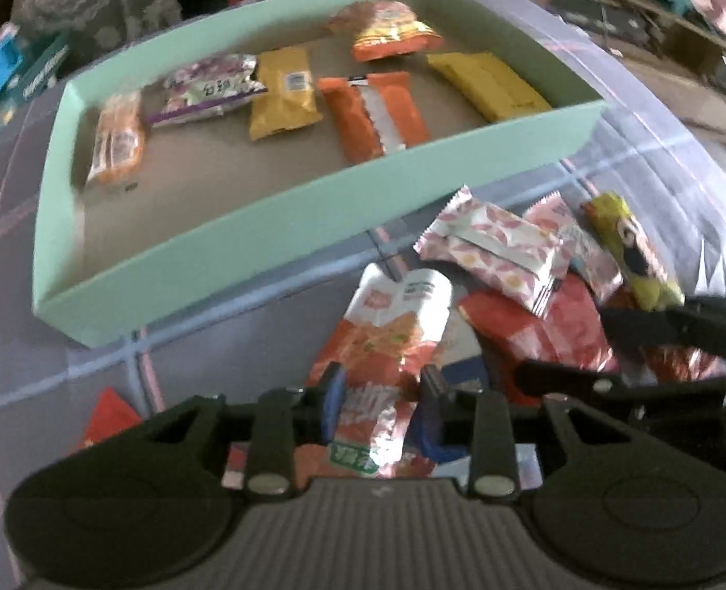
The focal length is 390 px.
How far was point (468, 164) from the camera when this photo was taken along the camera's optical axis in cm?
21.1

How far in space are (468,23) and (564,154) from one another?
171mm

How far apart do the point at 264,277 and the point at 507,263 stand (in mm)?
134

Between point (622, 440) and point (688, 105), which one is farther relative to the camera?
point (688, 105)

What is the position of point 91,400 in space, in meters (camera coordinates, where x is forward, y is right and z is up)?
(0.178, -0.158, -0.063)

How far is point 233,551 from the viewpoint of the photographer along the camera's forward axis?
4.4cm

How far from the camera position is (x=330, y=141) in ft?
0.831

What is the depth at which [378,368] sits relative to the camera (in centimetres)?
15.1

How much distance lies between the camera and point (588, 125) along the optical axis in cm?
23.0

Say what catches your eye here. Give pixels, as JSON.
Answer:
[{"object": "orange packet", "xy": [392, 330]}]

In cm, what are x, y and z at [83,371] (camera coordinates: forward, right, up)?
(18.5, -16.9, -4.8)

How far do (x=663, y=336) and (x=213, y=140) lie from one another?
0.316 m

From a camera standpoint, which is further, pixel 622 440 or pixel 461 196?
pixel 461 196

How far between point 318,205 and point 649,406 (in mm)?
167

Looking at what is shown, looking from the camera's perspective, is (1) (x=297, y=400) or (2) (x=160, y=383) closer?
(1) (x=297, y=400)

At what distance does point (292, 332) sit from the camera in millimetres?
199

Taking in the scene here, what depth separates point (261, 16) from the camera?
0.905 ft

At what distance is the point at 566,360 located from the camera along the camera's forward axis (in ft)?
0.556
